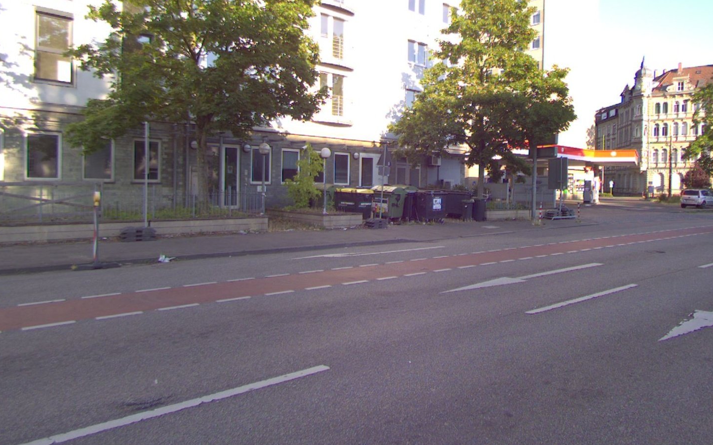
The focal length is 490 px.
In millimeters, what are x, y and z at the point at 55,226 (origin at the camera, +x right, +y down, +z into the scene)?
(-7372, 67, 12586)

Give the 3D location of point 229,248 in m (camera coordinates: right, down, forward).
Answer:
(-3.12, 0.60, 12.42)

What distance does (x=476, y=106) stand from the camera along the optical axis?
66.2ft

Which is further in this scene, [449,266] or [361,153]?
[361,153]

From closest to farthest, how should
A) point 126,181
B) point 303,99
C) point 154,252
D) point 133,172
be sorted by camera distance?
point 154,252, point 303,99, point 126,181, point 133,172

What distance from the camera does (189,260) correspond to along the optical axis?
36.2 ft

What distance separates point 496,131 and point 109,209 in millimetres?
15667

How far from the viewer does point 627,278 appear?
8178 mm

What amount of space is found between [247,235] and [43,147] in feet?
26.8

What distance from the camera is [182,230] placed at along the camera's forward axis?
14.4m

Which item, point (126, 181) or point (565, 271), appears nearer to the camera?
point (565, 271)

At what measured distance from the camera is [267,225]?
1720 centimetres

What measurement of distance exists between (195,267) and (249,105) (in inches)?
234

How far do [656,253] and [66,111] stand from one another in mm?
18565

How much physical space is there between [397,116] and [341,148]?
4357 mm

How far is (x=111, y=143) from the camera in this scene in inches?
720

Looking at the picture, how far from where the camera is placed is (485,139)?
965 inches

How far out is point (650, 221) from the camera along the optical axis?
76.8ft

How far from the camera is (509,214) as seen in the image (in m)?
23.1

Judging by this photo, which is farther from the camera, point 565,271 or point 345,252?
point 345,252

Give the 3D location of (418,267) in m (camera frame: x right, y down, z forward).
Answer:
(1.21, 0.83, 9.60)

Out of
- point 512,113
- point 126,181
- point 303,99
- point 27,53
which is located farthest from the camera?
point 512,113

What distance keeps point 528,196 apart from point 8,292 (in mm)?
21500
